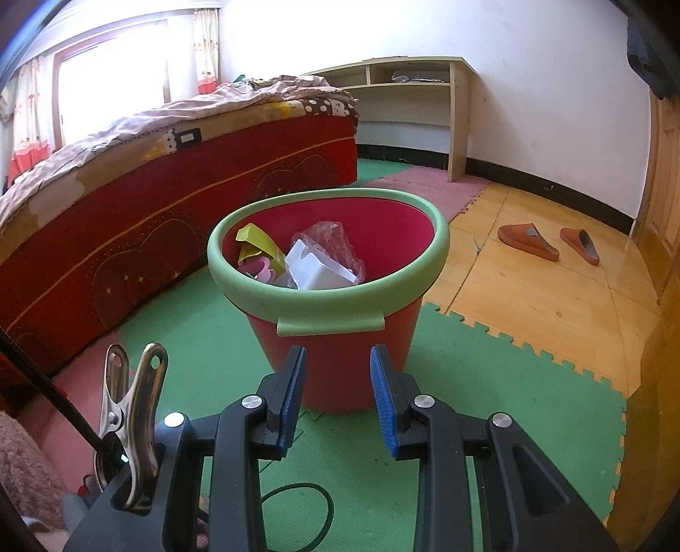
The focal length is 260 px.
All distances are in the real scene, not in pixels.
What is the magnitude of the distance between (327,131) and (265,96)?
31.2 centimetres

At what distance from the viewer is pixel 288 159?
828mm

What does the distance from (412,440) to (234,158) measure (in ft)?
2.672

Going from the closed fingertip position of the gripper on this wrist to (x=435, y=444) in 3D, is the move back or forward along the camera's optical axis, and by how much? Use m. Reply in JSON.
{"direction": "back", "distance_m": 0.067}

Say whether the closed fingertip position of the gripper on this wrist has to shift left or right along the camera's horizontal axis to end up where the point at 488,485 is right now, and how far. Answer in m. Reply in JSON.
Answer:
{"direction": "right", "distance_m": 0.044}

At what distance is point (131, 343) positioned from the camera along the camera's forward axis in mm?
474

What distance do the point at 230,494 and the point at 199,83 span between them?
3.883 metres

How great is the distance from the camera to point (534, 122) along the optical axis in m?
1.042

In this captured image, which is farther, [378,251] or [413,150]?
[413,150]

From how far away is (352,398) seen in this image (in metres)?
0.304

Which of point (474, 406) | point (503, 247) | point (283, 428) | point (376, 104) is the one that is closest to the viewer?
point (283, 428)

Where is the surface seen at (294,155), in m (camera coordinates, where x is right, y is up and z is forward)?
(-0.165, 0.463, 0.842)

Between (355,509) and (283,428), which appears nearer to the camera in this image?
(283,428)

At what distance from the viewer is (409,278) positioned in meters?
0.189

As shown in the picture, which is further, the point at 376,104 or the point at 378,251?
the point at 376,104

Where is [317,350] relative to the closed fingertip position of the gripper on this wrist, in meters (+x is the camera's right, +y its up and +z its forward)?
(-0.022, -0.022, 0.102)

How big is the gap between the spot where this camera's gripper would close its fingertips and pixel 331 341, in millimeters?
94

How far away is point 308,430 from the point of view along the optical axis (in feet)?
1.100

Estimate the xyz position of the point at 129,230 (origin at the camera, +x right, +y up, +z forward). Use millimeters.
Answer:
(-535, 139, 493)

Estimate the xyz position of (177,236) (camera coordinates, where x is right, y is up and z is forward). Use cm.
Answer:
(-45.2, 13.7, 61.8)

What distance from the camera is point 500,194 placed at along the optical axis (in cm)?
121.6

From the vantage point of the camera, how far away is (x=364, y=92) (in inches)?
60.68

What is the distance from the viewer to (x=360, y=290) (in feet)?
0.593

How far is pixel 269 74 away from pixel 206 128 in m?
2.354

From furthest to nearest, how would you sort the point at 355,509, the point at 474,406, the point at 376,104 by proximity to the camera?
the point at 376,104, the point at 474,406, the point at 355,509

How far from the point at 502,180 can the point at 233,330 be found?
1.768m

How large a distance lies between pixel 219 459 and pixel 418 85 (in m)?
1.712
